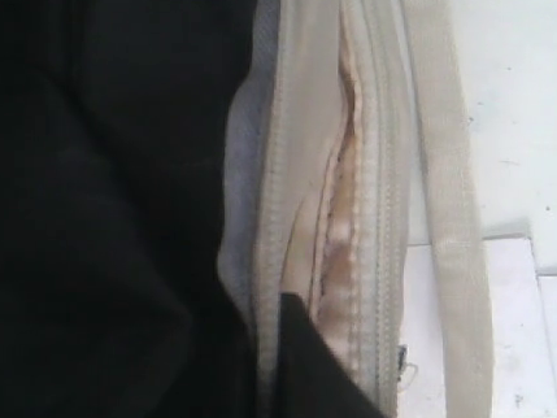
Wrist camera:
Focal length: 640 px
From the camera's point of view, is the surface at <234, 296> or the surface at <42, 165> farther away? Farther: the surface at <42, 165>
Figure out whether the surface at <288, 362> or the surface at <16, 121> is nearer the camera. The surface at <288, 362> is closer.
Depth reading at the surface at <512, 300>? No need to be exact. Estimated at 10 inches.
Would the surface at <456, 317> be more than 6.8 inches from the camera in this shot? Yes
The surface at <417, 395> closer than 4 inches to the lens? No
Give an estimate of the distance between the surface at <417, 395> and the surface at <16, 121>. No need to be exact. ~8 inches
